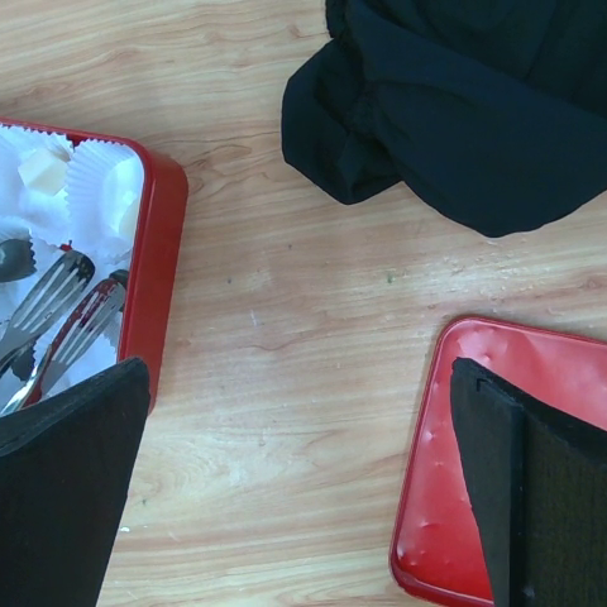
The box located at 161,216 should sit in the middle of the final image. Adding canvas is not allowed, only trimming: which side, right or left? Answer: right
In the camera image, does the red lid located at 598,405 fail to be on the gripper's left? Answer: yes
